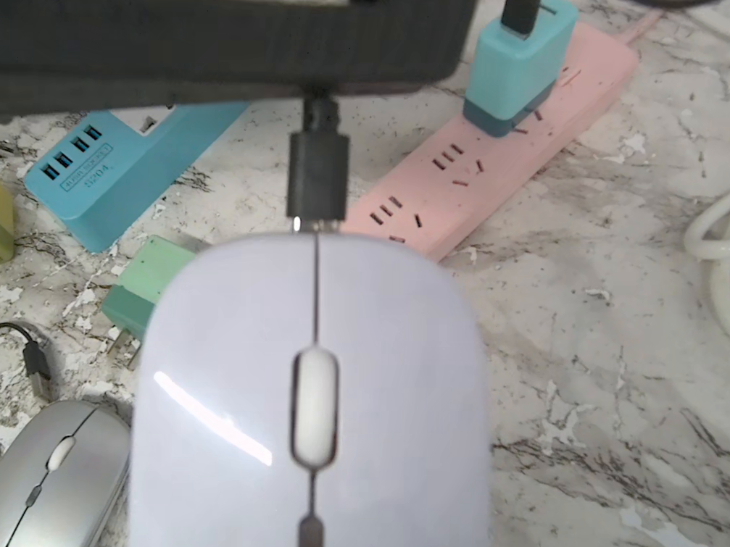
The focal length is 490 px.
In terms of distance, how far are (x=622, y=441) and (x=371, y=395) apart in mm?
194

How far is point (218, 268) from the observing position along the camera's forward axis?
0.073 meters

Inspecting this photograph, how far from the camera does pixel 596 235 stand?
26.8 centimetres

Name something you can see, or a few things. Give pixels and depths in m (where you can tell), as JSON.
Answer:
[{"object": "black plug", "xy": [320, 174]}, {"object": "marble desk", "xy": [645, 403], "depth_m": 0.230}, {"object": "white mouse", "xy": [306, 479], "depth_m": 0.065}]

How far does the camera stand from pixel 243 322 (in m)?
0.070

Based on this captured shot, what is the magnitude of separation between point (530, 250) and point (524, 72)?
0.080m

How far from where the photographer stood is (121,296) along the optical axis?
21.8 centimetres

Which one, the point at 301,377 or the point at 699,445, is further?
the point at 699,445

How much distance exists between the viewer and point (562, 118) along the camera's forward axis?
0.868 feet

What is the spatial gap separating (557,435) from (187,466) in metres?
0.195

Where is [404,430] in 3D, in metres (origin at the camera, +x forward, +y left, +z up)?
(0.069, -0.005, -0.021)

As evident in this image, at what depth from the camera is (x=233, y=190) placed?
0.912 ft

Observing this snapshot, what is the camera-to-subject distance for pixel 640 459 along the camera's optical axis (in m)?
0.219

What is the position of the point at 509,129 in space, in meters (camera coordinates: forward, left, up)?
(0.257, -0.068, 0.064)

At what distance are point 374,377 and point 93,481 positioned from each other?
18.0 centimetres

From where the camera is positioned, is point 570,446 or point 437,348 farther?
point 570,446

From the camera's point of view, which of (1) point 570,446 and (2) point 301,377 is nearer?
(2) point 301,377

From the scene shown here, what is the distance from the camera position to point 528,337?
0.796 ft
